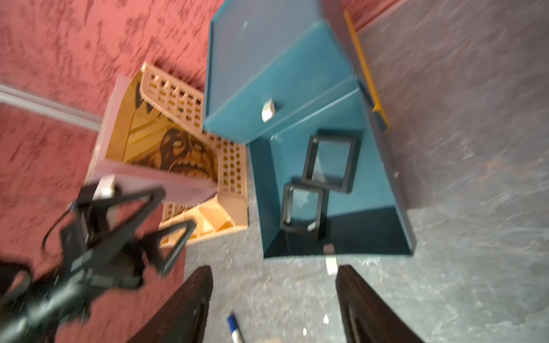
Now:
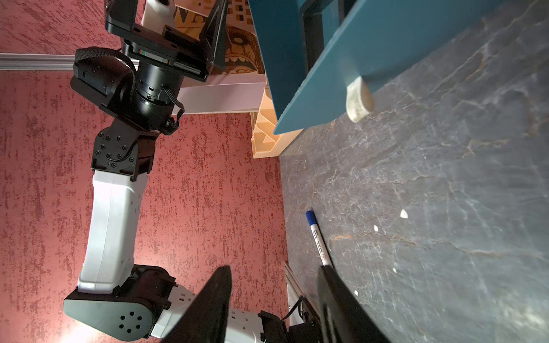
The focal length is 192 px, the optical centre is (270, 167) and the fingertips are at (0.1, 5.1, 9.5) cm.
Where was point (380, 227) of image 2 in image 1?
[308, 330]
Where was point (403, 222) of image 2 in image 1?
[325, 326]
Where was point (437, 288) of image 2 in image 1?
out of view
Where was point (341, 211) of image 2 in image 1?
[271, 316]
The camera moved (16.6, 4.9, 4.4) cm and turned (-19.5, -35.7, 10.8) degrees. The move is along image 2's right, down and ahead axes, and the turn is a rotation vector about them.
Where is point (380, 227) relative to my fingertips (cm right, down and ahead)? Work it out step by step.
Match in image 1: (308, 330)
Lens distortion: small
With the camera's turn undone = (308, 330) rotated by (19.5, 35.7, -10.8) degrees = (478, 258)
Disparity in x = 478 − 380 = 98 px
Pixels from centre = 478 − 270 = 208 px
Depth = (focal length × move right − pixels from centre × move ahead) / disparity = (192 × 16.6 − 208 × 4.4) / 98 = (3187.2 − 915.2) / 98 = 2272 / 98 = 23.2 cm
Right of the camera ≈ 13.3 cm
Down from the camera ≈ 6.8 cm
From the fingertips = (right, down, depth) − fingertips = (13.3, 6.8, 23.2) − (0.1, 5.1, 9.5) = (13.2, 1.7, 13.7) cm
Between the fingers? no
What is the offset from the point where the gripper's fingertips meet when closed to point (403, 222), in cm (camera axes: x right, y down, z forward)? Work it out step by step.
Match in image 1: (325, 326)
Lens distortion: small
With the camera's turn undone = (325, 326) rotated by (19.5, 35.7, -10.8) degrees = (509, 259)
Disparity in x = 509 − 403 = 106 px
Pixels from centre = 509 − 270 = 239 px
Depth = (focal length × move right − pixels from centre × move ahead) / disparity = (192 × 16.6 − 239 × 4.4) / 106 = (3187.2 − 1051.6) / 106 = 2135.6 / 106 = 20.1 cm
Right of the camera ≈ 13.9 cm
Down from the camera ≈ 5.4 cm
From the fingertips = (right, down, depth) − fingertips = (13.9, 5.4, 20.1) − (0.1, 5.1, 9.5) = (13.8, 0.3, 10.6) cm
Between the fingers? no
